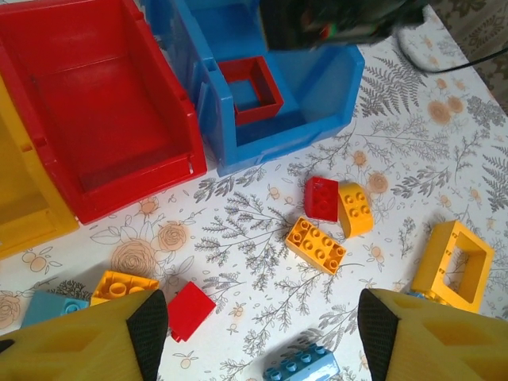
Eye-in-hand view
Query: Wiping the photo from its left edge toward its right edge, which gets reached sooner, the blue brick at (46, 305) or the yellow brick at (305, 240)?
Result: the blue brick
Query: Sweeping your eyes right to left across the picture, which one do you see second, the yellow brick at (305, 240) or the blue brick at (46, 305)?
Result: the blue brick
